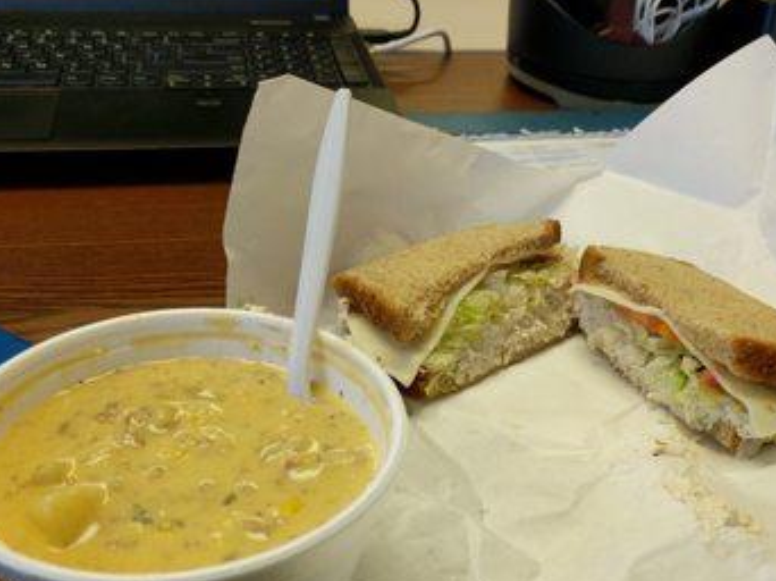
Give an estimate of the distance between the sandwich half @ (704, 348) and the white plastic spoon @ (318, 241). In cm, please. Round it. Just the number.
17

